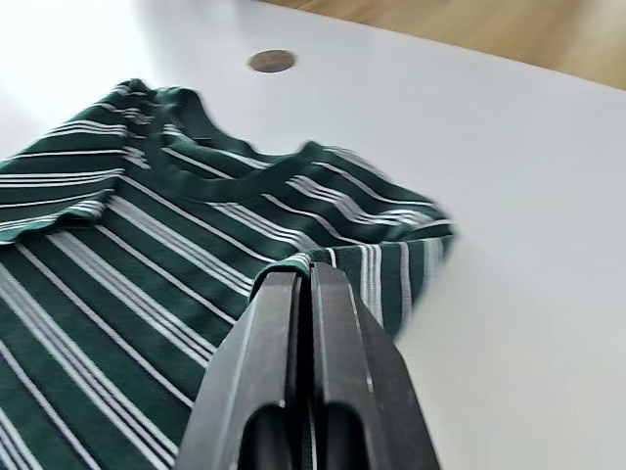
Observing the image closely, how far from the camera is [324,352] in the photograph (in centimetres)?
6.1

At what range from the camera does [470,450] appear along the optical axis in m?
0.11

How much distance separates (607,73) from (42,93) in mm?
539

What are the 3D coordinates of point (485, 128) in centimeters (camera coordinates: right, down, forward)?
(13.0, -9.3, 22.2)

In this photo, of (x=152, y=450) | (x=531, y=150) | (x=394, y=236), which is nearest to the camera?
(x=152, y=450)

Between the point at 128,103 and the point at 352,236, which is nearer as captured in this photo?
the point at 352,236

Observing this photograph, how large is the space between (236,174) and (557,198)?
0.20 meters

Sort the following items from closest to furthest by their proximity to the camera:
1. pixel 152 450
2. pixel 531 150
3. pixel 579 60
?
pixel 152 450 → pixel 531 150 → pixel 579 60

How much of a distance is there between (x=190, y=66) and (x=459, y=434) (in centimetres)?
36.4

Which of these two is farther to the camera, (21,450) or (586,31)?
(586,31)

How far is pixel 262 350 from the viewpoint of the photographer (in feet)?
0.20

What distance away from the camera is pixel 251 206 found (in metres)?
0.18

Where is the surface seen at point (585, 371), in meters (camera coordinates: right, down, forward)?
(0.119, 0.051, 0.127)

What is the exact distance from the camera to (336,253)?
135mm

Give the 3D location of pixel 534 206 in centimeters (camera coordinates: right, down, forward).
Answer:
(13.5, -2.8, 18.0)

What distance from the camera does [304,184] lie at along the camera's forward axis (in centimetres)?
18.2

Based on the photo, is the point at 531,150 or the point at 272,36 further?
the point at 272,36

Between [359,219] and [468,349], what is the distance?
82 millimetres

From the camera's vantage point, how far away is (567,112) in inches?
9.08

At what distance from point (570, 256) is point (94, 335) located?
247 mm

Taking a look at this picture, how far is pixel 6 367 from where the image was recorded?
135 mm

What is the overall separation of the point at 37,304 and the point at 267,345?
0.16m

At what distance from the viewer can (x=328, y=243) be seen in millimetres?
157
